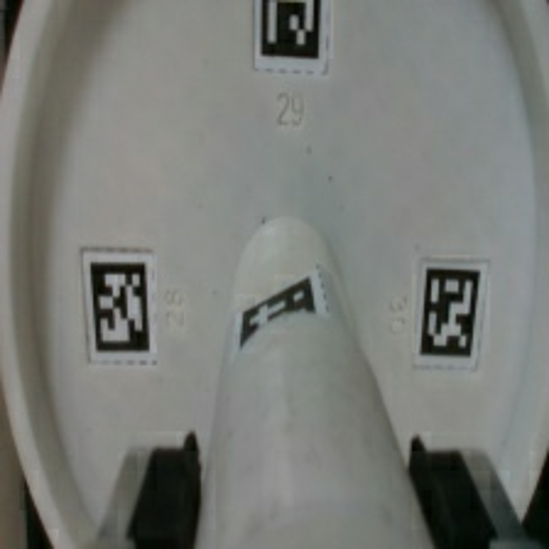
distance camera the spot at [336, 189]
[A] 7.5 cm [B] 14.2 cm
B
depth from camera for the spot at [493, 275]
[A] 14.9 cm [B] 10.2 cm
A
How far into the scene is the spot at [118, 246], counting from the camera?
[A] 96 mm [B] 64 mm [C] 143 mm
C
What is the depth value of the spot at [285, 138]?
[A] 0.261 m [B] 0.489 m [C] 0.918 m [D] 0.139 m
D
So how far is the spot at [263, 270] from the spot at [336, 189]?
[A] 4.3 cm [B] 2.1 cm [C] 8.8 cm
A
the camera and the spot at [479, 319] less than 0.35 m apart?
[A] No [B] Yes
B
